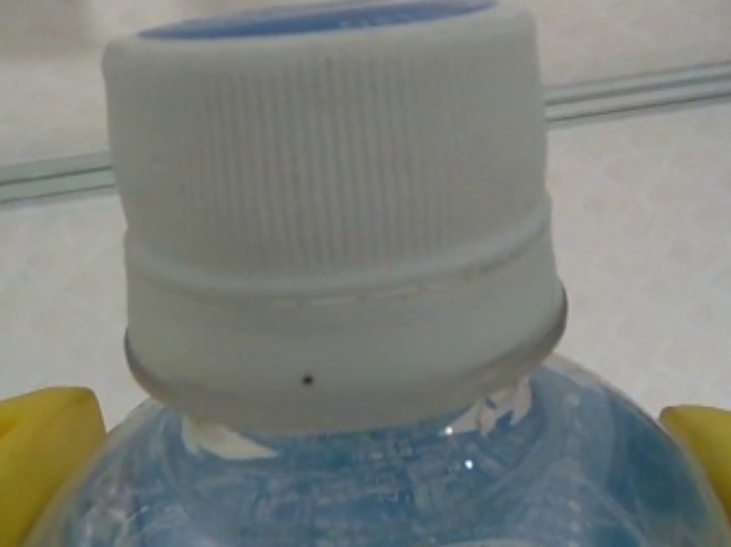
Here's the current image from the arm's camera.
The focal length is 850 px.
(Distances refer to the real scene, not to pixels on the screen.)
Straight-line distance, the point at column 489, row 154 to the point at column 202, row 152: 2.4 cm.
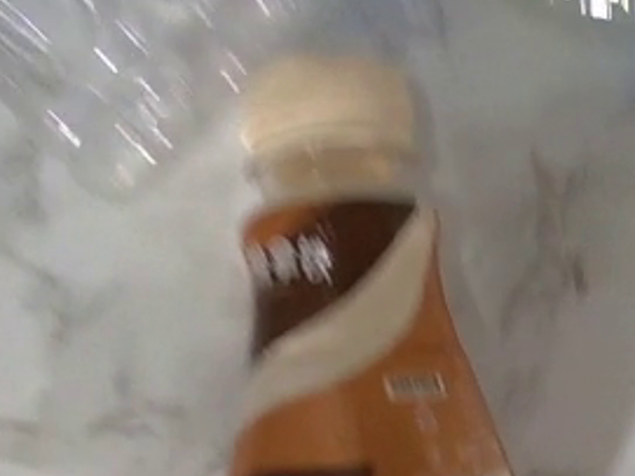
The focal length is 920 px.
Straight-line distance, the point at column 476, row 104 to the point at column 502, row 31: 1.9 cm.
